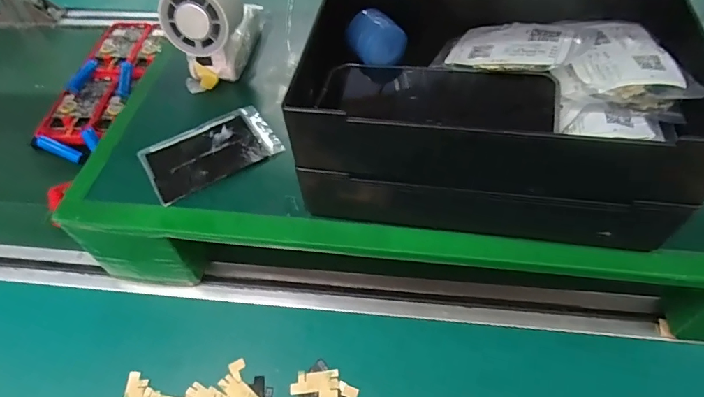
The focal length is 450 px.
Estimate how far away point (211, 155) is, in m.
0.395
